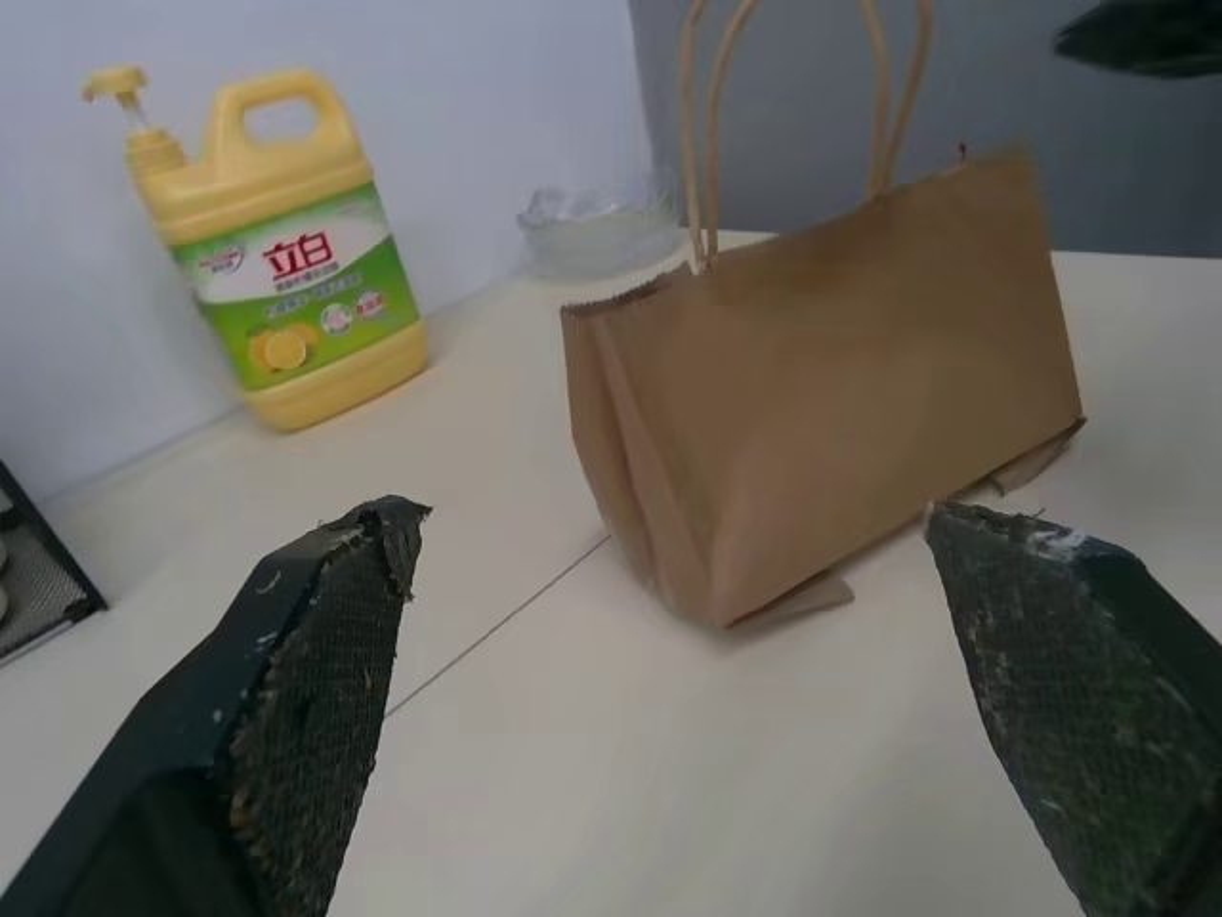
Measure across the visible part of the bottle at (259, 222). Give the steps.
True span ~ 14.5 cm
Opposite edges: (179, 265), (370, 164)
Span in the image = sqrt((370 - 179)**2 + (265 - 164)**2) = 216 px
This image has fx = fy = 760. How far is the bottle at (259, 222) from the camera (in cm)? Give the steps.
Distance from the camera = focal length * true span / span in the image = 760 * 14.5 / 216 = 51.0 cm
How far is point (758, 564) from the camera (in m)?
0.29
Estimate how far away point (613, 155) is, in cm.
83.0
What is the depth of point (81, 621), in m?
0.41
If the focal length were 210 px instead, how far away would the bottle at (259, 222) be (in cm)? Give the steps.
Distance from the camera = focal length * true span / span in the image = 210 * 14.5 / 216 = 14.1 cm
